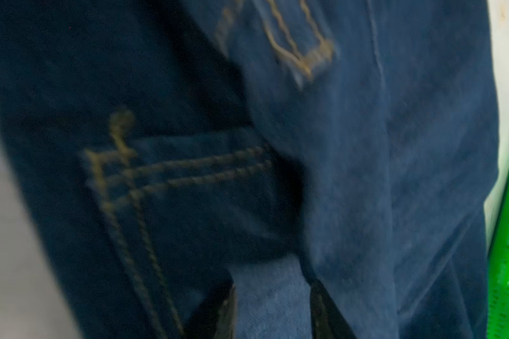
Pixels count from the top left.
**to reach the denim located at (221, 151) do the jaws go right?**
no

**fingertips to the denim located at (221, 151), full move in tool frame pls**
1.8 cm to the left, 5.5 cm up, 1.3 cm forward

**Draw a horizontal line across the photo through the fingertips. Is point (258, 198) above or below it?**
above

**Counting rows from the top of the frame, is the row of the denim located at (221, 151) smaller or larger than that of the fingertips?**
smaller

